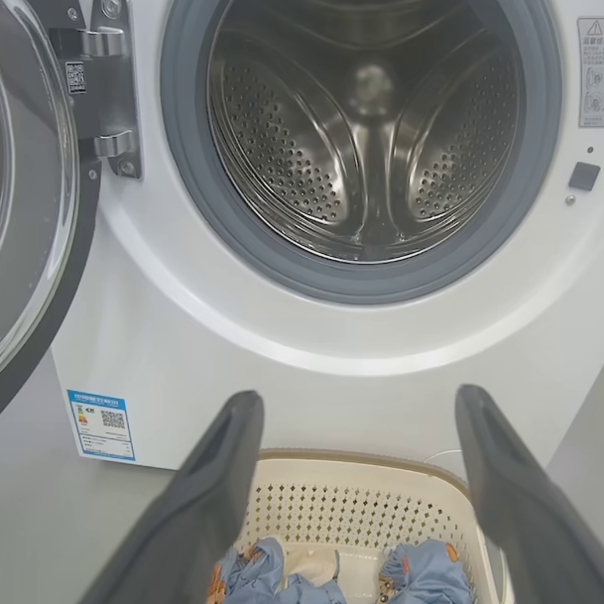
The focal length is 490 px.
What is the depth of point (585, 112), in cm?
38.6
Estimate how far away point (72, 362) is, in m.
0.518
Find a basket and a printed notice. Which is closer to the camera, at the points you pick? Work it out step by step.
Basket: at (353, 503), depth ≈ 55.4 cm
Printed notice: at (595, 25), depth ≈ 35.1 cm
Depths: 35.1 < 55.4
Closer: printed notice
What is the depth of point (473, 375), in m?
0.510
